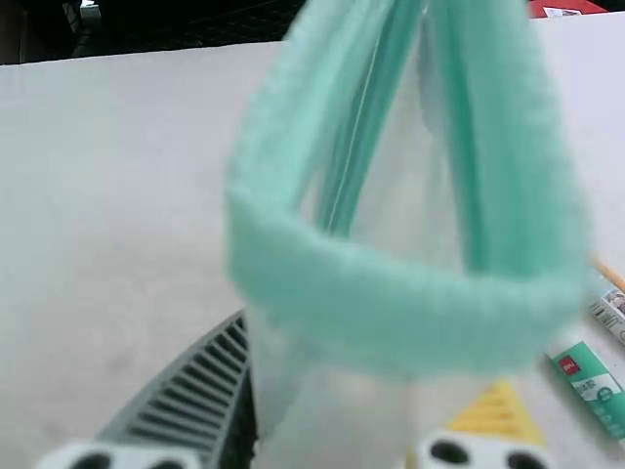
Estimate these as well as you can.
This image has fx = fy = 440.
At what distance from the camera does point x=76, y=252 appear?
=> The distance from the camera to point x=76, y=252 is 11.0in.
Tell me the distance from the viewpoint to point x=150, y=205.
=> Point x=150, y=205 appears at a camera distance of 12.0in.
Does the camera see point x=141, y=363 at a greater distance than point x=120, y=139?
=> no
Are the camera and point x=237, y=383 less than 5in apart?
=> yes
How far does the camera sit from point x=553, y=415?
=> The distance from the camera to point x=553, y=415 is 9.2in.
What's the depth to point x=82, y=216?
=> The camera's distance to point x=82, y=216 comes out to 11.7in.
